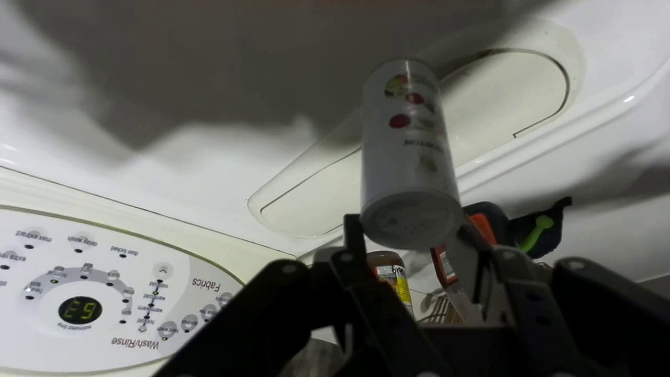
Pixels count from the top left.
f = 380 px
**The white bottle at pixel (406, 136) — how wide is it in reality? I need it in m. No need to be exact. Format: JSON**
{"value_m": 0.04}

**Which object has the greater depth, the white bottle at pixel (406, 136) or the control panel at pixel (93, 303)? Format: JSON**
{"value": "control panel"}

